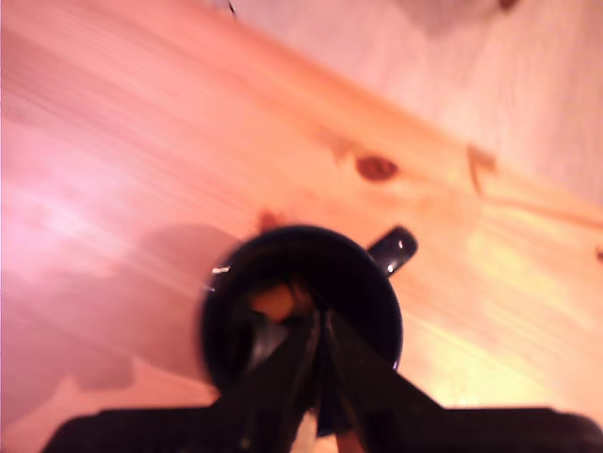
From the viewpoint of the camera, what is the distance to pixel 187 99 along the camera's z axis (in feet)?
0.893

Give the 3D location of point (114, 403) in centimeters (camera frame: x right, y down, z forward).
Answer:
(-10.2, 9.3, 23.0)

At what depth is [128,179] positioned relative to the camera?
25.6cm

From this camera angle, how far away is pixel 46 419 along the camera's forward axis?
0.223 metres

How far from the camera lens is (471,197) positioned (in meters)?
0.292

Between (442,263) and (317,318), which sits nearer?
(317,318)

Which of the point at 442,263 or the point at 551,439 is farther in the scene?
the point at 442,263

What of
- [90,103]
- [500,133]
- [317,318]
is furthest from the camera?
[500,133]

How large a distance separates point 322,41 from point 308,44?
0.137 feet

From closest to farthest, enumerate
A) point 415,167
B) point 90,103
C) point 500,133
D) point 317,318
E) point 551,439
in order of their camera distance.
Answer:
point 551,439 → point 317,318 → point 90,103 → point 415,167 → point 500,133

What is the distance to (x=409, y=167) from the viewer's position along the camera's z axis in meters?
0.289

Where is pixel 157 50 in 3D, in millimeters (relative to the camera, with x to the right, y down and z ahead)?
(-95, -116, 276)

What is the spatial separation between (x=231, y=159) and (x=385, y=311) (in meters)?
0.143

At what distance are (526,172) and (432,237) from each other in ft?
0.293

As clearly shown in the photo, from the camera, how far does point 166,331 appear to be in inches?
9.51

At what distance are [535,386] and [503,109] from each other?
1.139 m

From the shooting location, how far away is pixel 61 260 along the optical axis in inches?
9.46

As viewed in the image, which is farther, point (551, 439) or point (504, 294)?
point (504, 294)

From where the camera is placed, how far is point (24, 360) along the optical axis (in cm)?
22.7

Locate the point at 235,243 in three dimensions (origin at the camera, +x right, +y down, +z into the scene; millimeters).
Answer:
(-42, 8, 259)

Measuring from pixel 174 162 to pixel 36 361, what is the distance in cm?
13.3

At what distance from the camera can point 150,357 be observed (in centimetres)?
23.7

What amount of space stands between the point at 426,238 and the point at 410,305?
46mm
